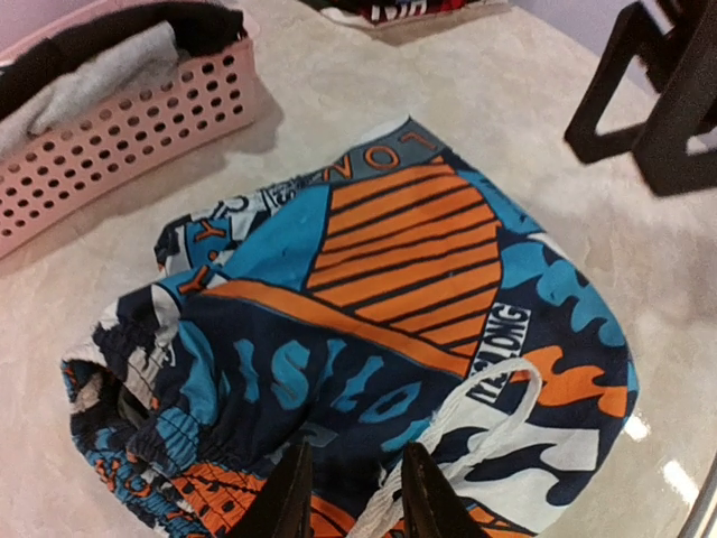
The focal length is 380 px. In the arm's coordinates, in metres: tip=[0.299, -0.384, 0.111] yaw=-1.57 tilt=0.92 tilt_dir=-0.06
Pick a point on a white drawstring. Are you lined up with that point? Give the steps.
White drawstring: at (382, 515)
Going straight down, the gripper lands at: (347, 457)
Error right in the picture ≈ 0.012 m
Error up in the picture ≈ -0.022 m
Picture right, in the arm's axes = (cos(yaw), sin(yaw)) = (cos(-1.57), sin(-1.57)) = (0.001, -1.000)
Picture up, in the arm's axes = (-sin(yaw), cos(yaw)) = (1.000, 0.001)
Move = error right * picture right + error up * picture up = 0.012 * (0.001, -1.000) + (-0.022) * (1.000, 0.001) = (-0.022, -0.012) m
Goal = tip + move = (0.299, -0.384) + (-0.022, -0.012) = (0.277, -0.396) m
Length of the move = sqrt((-0.022)^2 + (-0.012)^2) = 0.025 m
Lined up (within 0.02 m)? 0.025 >= 0.02, so no
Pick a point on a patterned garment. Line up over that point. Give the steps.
Patterned garment: at (325, 303)
Going straight down, the gripper lands at: (347, 457)
Error right in the picture ≈ -0.010 m
Error up in the picture ≈ 0.058 m
Picture right, in the arm's axes = (cos(yaw), sin(yaw)) = (cos(-1.57), sin(-1.57)) = (0.001, -1.000)
Picture up, in the arm's axes = (-sin(yaw), cos(yaw)) = (1.000, 0.001)
Move = error right * picture right + error up * picture up = -0.010 * (0.001, -1.000) + 0.058 * (1.000, 0.001) = (0.058, 0.010) m
Goal = tip + move = (0.299, -0.384) + (0.058, 0.010) = (0.357, -0.374) m
Length of the move = sqrt(0.058^2 + 0.010^2) = 0.059 m
Already lined up (within 0.02 m)? 0.059 >= 0.02, so no
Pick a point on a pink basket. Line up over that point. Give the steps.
Pink basket: at (136, 131)
Going straight down, the gripper lands at: (347, 457)
Error right in the picture ≈ -0.148 m
Error up in the picture ≈ 0.186 m
Picture right, in the arm's axes = (cos(yaw), sin(yaw)) = (cos(-1.57), sin(-1.57)) = (0.001, -1.000)
Picture up, in the arm's axes = (-sin(yaw), cos(yaw)) = (1.000, 0.001)
Move = error right * picture right + error up * picture up = -0.148 * (0.001, -1.000) + 0.186 * (1.000, 0.001) = (0.186, 0.148) m
Goal = tip + move = (0.299, -0.384) + (0.186, 0.148) = (0.485, -0.236) m
Length of the move = sqrt(0.186^2 + 0.148^2) = 0.238 m
Already lined up (within 0.02 m)? 0.238 >= 0.02, so no
